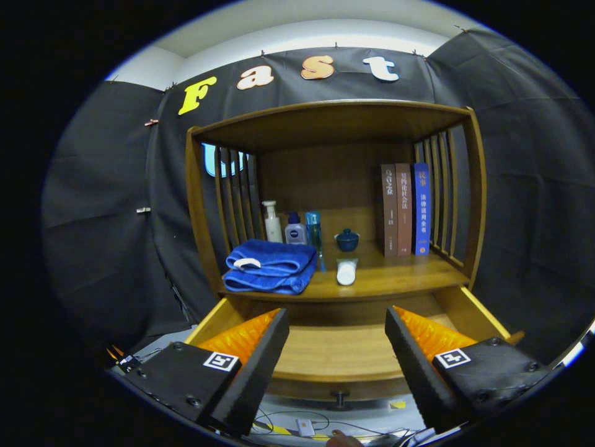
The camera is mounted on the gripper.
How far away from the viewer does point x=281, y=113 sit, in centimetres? 29.0 centimetres
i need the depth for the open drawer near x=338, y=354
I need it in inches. 11.8 inches
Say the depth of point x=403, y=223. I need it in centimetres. 45.8 centimetres
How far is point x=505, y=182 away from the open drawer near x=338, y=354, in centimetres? 94.1 centimetres
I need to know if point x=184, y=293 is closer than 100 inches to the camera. yes
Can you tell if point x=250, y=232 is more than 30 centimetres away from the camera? yes
